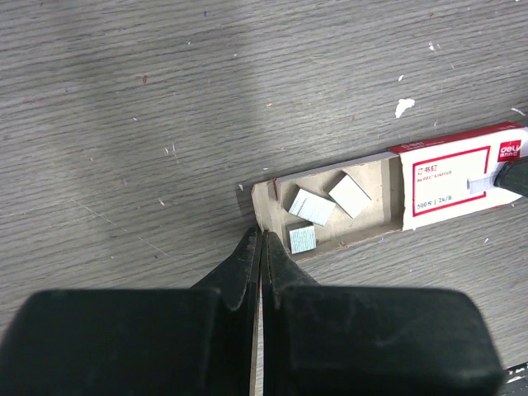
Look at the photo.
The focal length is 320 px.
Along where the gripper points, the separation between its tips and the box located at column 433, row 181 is 20mm.
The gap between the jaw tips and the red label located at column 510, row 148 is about 126mm.
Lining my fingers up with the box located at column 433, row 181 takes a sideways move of 81mm to the right.
